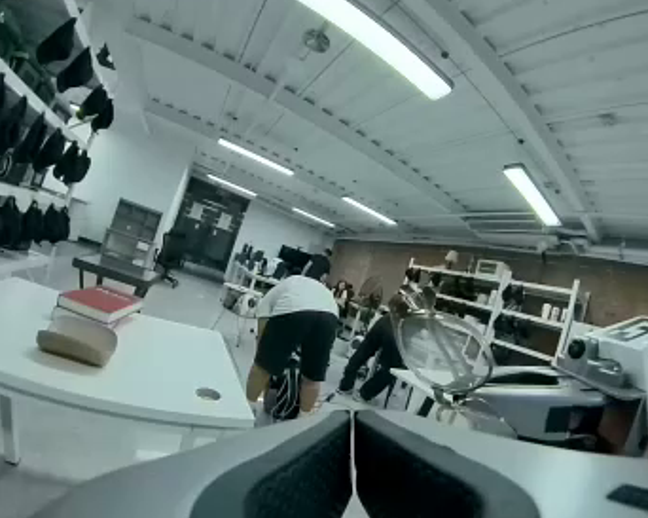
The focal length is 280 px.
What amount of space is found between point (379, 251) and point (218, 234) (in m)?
2.941

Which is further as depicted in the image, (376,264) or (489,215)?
(376,264)

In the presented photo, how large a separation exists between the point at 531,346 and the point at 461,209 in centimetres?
230.1

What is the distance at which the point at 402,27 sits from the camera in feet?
5.379

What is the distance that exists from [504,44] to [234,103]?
3.224 meters

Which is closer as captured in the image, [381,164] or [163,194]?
[381,164]

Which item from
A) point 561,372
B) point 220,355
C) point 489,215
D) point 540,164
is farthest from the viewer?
point 489,215

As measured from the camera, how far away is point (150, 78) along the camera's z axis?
3.306 m

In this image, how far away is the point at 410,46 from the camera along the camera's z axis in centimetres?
145.6

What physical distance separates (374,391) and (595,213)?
11.113 feet

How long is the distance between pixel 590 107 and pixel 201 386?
2843 millimetres

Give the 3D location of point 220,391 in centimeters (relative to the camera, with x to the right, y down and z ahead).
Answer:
(-25.7, 32.3, 64.4)

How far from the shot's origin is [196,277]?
4819 mm

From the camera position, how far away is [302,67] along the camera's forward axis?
8.061 ft

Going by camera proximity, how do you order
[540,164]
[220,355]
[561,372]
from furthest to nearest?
[540,164], [220,355], [561,372]

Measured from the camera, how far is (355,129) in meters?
3.303

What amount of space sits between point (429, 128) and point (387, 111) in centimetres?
47.2

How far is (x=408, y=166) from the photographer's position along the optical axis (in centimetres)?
369.5

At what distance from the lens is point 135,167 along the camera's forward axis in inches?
177.00

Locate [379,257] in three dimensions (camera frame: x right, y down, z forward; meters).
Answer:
(1.051, -0.040, 5.291)

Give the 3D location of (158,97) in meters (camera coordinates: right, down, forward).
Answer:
(-2.599, -2.510, 3.843)

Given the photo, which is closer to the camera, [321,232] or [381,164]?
[381,164]

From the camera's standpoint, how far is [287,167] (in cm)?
438.0
